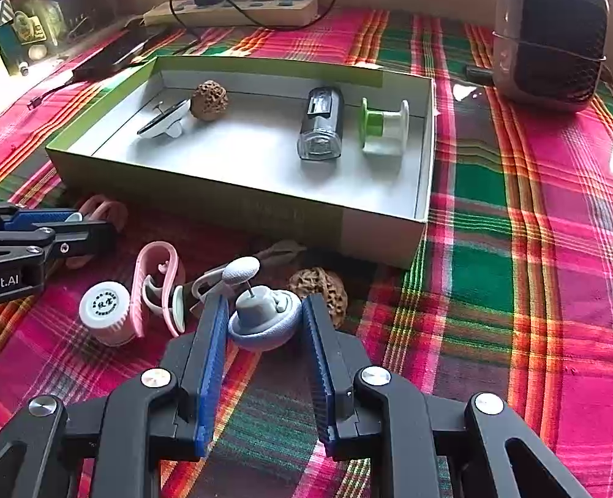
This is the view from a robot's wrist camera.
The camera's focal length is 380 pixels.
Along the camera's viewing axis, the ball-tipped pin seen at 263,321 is 11.5 centimeters out.
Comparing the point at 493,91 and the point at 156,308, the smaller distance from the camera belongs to the point at 156,308.
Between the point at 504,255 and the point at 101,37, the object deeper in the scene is the point at 101,37.
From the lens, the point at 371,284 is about 18.1 centimeters away.
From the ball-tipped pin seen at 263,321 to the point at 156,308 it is 7.0 centimeters.
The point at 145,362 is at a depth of 15.6 centimeters.
